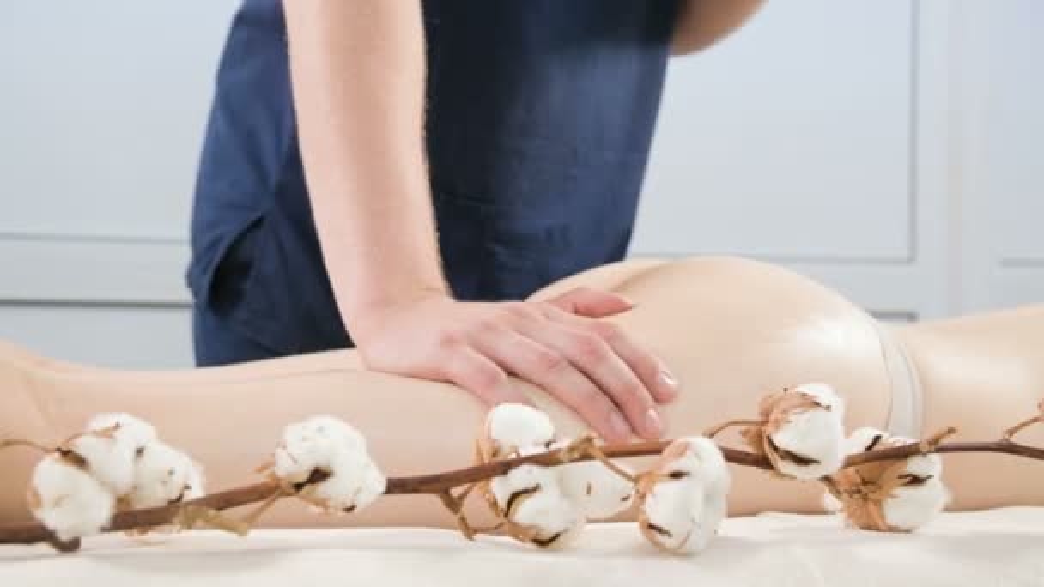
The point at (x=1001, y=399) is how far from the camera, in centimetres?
121.0
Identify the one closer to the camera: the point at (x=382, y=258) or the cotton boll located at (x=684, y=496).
cotton boll located at (x=684, y=496)
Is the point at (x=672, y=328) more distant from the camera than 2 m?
no
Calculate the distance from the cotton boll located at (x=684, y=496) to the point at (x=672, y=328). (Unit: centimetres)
25.5
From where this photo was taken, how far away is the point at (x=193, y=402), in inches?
42.3
